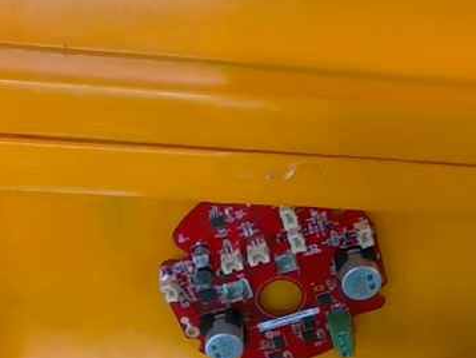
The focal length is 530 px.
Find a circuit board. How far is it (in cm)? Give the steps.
Position in the image: (234, 258)
Opposite edges: (160, 280), (378, 290)
Apparent size = √((378 − 160)² + (290 − 280)²) = 218 px
Actual size ≈ 8.9 cm
Distance = focal length × actual size / apparent size = 530 × 8.9 / 218 = 21.6 cm
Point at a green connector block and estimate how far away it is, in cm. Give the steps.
Position in the image: (340, 326)
Opposite edges: (337, 310), (348, 356)
Apparent size = √((348 − 337)² + (356 − 310)²) = 47 px
Actual size ≈ 2.1 cm
Distance = focal length × actual size / apparent size = 530 × 2.1 / 47 = 23.7 cm
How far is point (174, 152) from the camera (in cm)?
14.5
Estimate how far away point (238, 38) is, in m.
0.193
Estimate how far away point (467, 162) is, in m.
0.150
